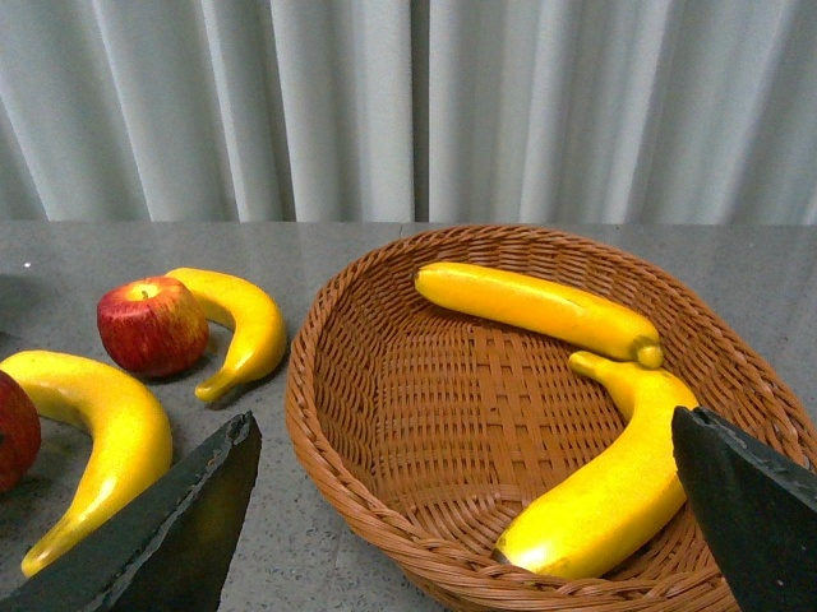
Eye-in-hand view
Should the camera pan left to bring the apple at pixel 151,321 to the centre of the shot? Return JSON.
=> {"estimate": "yes"}
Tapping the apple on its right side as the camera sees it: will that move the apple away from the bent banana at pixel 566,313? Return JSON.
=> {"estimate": "yes"}
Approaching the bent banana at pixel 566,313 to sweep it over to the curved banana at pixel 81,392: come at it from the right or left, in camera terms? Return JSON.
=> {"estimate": "right"}
